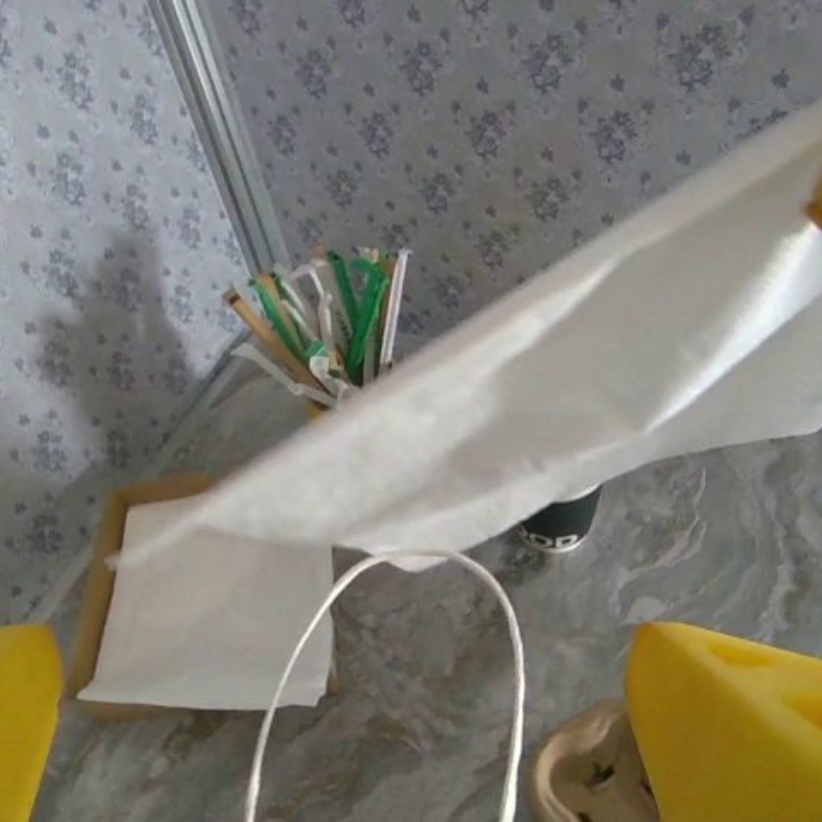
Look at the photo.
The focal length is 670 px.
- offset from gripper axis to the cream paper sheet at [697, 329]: 7.9 centimetres right, 2.5 centimetres up
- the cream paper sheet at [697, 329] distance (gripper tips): 11.0 centimetres
